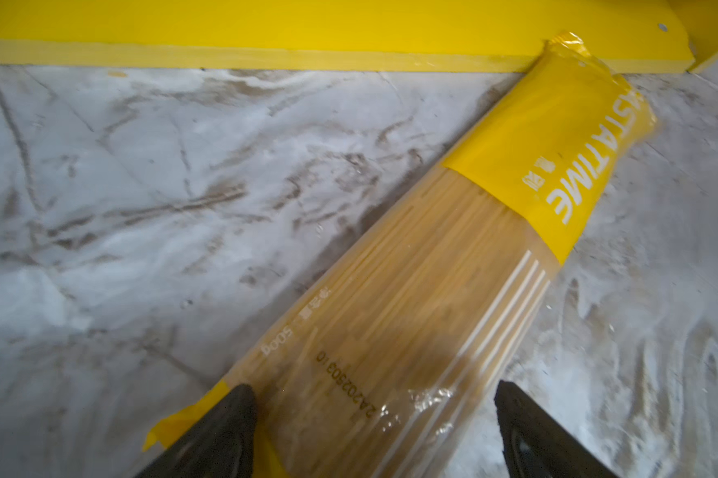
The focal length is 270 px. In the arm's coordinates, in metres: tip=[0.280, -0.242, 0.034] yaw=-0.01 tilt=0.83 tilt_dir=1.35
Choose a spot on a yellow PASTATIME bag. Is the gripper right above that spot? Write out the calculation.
Yellow PASTATIME bag: pixel (541, 152)
Going straight down, the gripper lands at: (373, 404)
Error right in the picture ~ 0.088 m
Error up in the picture ~ 0.106 m
Picture right, in the arm's axes = (cos(yaw), sin(yaw)) = (cos(-0.01), sin(-0.01)) = (1.000, -0.010)
Picture up, in the arm's axes = (-sin(yaw), cos(yaw)) = (0.010, 1.000)
Move = error right * picture right + error up * picture up = 0.088 * (1.000, -0.010) + 0.106 * (0.010, 1.000) = (0.089, 0.105) m
Goal = tip + move = (0.280, -0.242) + (0.089, 0.105) = (0.369, -0.137) m
Length of the move = sqrt(0.089**2 + 0.105**2) = 0.138 m
Lined up (within 0.02 m)? 0.138 >= 0.02, so no
